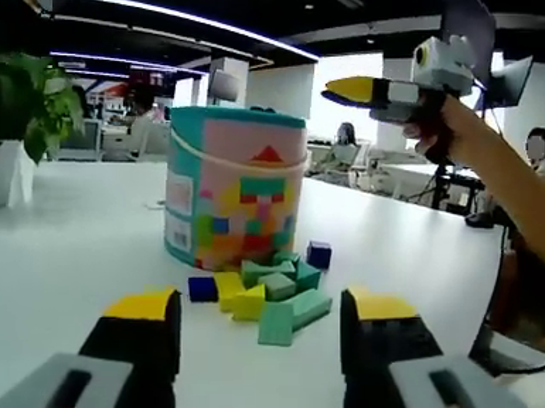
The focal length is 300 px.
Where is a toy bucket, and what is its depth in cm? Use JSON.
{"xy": [235, 159], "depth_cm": 33.9}
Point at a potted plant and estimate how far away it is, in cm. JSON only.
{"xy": [2, 109], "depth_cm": 35.7}
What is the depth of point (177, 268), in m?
0.355
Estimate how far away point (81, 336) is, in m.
0.192
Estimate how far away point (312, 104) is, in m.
5.736
